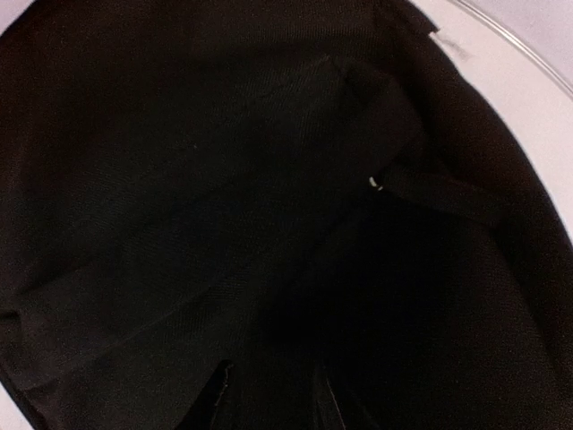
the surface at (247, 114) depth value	4 inches.
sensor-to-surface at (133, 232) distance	4 inches.
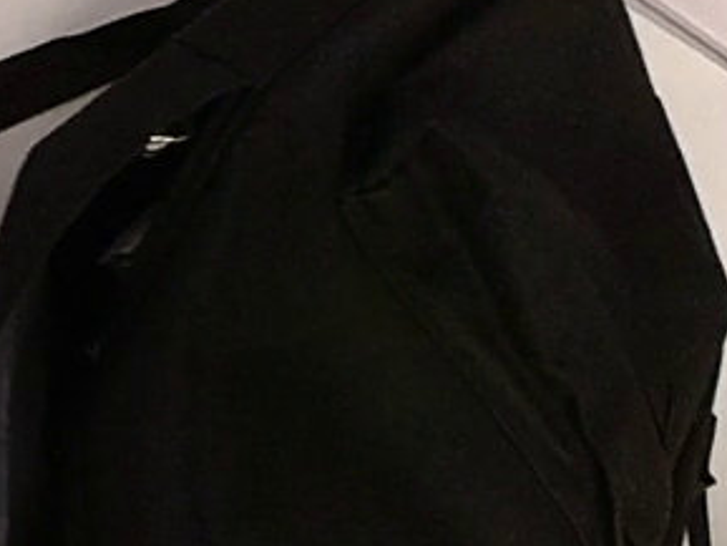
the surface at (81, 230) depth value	9 inches.
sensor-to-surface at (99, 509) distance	8 inches.
